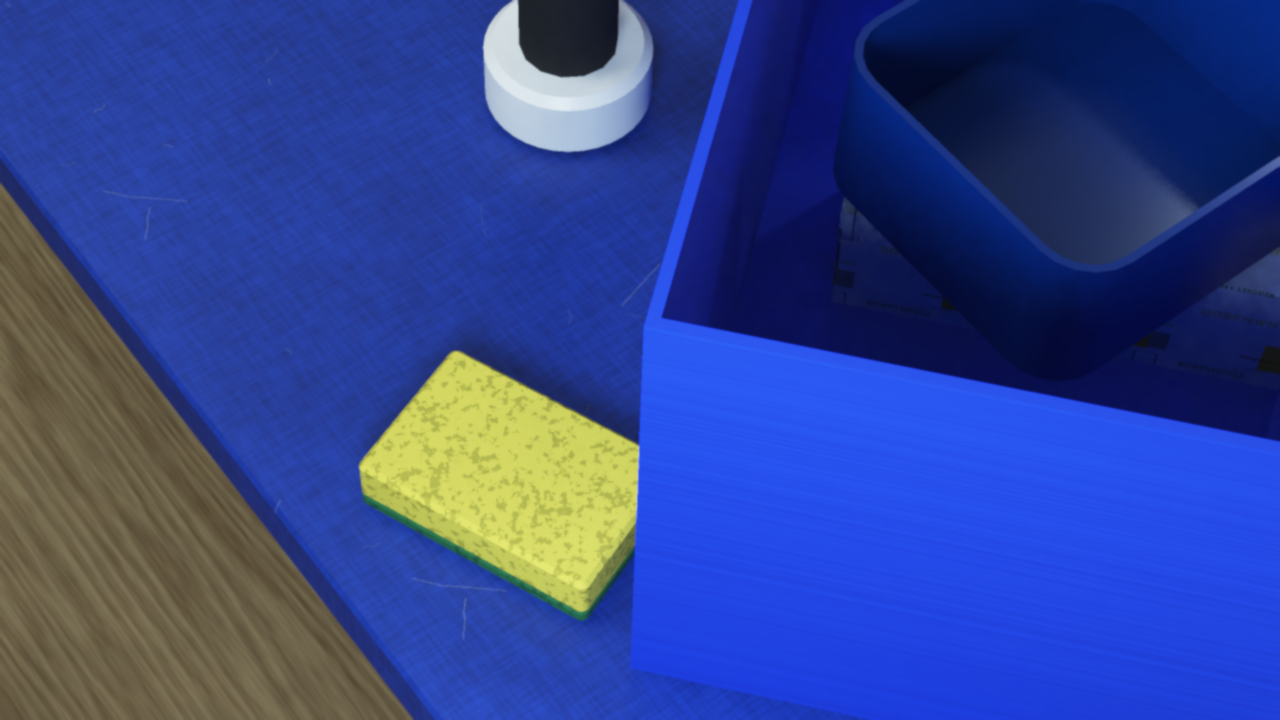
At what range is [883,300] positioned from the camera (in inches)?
43.61

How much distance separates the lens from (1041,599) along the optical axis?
2.986 feet

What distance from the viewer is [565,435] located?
3.431 ft

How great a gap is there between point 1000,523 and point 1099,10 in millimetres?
309

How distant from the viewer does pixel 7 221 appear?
2.333 m

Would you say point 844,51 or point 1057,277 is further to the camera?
point 844,51

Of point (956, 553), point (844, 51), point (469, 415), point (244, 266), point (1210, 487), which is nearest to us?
point (1210, 487)

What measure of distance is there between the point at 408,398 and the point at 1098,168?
0.296 m

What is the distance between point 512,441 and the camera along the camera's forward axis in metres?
1.044

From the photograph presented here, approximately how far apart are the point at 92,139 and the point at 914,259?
38.2 centimetres

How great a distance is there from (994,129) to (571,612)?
0.850ft

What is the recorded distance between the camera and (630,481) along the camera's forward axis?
1.034 m

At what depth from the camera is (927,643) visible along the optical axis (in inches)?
37.42

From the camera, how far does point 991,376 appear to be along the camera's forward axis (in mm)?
1097

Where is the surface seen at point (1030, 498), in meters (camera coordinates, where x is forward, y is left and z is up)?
(0.864, -0.128, -0.045)

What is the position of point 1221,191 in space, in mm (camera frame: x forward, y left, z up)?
(1052, -233, 67)

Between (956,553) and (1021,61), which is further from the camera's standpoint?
(1021,61)

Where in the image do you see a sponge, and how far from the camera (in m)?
(510, 483), 1.032 m
